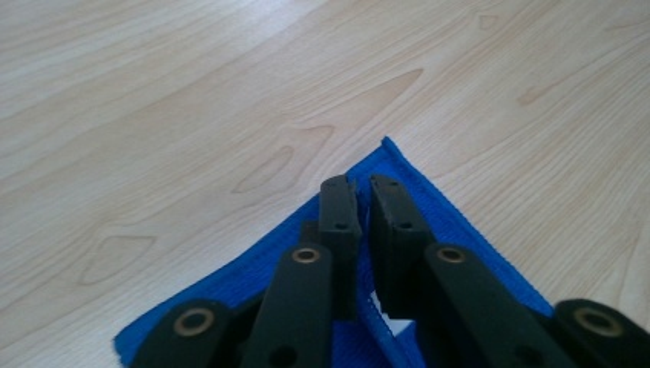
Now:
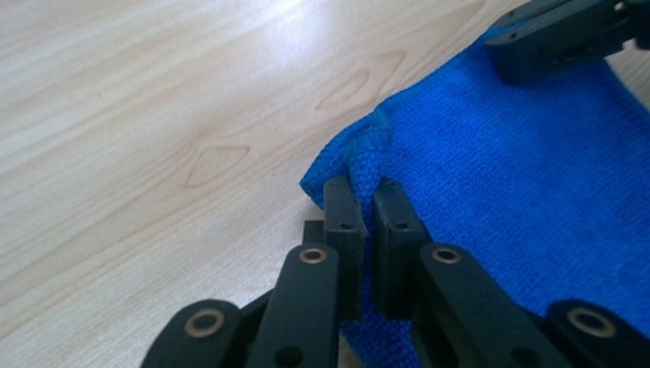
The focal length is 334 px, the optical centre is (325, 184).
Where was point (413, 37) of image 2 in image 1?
[344, 109]
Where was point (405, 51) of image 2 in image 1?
[334, 125]
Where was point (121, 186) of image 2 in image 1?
[3, 283]
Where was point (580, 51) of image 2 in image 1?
moved
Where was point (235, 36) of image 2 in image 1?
[154, 99]
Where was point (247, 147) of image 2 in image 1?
[153, 238]
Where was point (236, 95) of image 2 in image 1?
[148, 173]
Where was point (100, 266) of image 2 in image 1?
out of view
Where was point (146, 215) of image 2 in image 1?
[29, 320]
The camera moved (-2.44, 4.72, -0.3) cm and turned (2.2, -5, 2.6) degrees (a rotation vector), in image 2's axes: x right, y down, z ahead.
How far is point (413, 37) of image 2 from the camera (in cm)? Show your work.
Match in image 1: (344, 109)
Lens distortion: small
With the camera's turn undone = (344, 109) rotated by (-2.2, 5, -2.6) degrees = (370, 120)
Parallax in y = 120 - 37 = 83 px
Pixels from centre = 120 - 184 = -64 px
Depth = (focal length * move down - pixels from centre * move ahead) / parallax = (334 * 4.72 - (-64) * (-0.3)) / 83 = (1576.48 - 19.2) / 83 = 1557.28 / 83 = 18.8 cm
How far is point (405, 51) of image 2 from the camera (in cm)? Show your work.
Match in image 1: (334, 125)
Lens distortion: small
With the camera's turn undone = (334, 125) rotated by (-2.2, 5, -2.6) degrees = (361, 137)
Parallax in y = 137 - 51 = 86 px
Pixels from centre = 137 - 184 = -47 px
Depth = (focal length * move down - pixels from centre * move ahead) / parallax = (334 * 4.72 - (-47) * (-0.3)) / 86 = (1576.48 - 14.1) / 86 = 1562.38 / 86 = 18.2 cm
